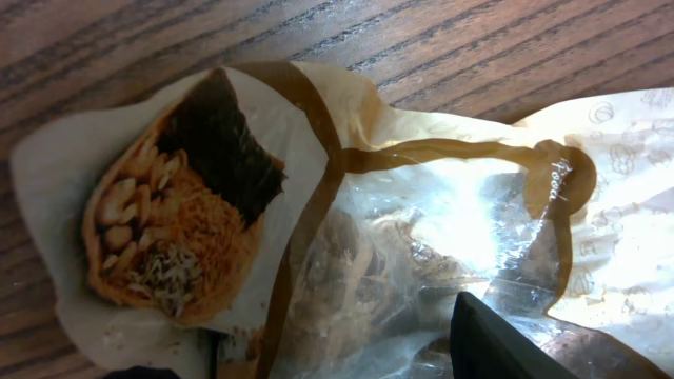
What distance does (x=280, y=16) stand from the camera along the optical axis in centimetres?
8.0

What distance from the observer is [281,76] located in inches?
3.19

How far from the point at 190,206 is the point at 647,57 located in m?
0.132

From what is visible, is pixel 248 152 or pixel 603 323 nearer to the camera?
pixel 248 152

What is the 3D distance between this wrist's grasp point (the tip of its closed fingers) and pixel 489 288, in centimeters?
4.3

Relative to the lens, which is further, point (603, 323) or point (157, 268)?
point (603, 323)

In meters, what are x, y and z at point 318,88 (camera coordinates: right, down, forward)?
(-0.005, -0.024, 0.082)

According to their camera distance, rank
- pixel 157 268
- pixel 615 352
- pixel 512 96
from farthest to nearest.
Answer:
1. pixel 615 352
2. pixel 512 96
3. pixel 157 268

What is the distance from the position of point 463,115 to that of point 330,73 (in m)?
0.039

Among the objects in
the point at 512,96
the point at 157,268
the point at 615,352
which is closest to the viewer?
the point at 157,268

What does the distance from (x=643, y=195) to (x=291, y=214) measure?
99mm

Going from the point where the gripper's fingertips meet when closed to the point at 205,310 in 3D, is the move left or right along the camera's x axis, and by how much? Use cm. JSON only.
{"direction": "left", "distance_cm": 2.8}

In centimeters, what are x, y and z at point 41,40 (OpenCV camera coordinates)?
(-6.4, -3.2, 7.3)

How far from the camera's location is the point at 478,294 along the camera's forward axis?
0.095 metres

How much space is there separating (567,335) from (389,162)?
0.084 m

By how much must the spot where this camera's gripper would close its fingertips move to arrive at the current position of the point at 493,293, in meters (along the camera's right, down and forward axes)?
(0.045, -0.005, 0.001)

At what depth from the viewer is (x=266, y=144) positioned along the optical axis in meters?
0.077

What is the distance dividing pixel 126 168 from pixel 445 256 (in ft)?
0.256

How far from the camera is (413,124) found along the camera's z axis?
0.086 meters

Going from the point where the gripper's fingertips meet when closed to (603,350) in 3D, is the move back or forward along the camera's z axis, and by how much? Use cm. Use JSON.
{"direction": "forward", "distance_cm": 2.0}

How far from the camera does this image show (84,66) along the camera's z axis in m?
0.076

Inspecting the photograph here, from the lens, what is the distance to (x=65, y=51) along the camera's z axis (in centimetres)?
7.4

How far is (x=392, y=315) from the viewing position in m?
0.088

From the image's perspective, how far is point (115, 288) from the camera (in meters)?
0.072

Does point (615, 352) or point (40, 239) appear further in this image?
point (615, 352)

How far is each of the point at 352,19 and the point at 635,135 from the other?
8.6 centimetres

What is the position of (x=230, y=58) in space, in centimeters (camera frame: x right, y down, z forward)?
(-2.6, -3.1, 8.0)
